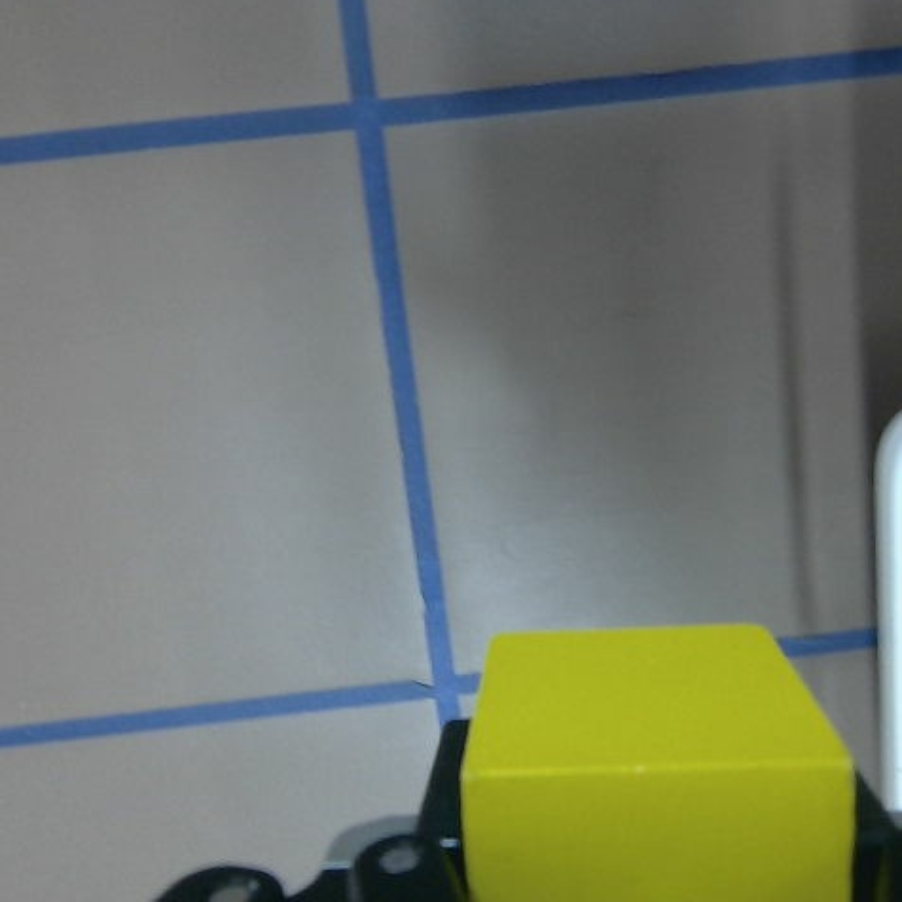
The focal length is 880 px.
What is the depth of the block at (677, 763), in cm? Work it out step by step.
True span ~ 5.0 cm
Edges: (465, 763), (851, 763)
Apparent span = 851 - 465 = 386 px
Depth = focal length * true span / apparent span = 880 * 5.0 / 386 = 11.4 cm
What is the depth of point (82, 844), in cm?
39.6
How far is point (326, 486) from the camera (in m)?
0.364
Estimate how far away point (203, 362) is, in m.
0.349
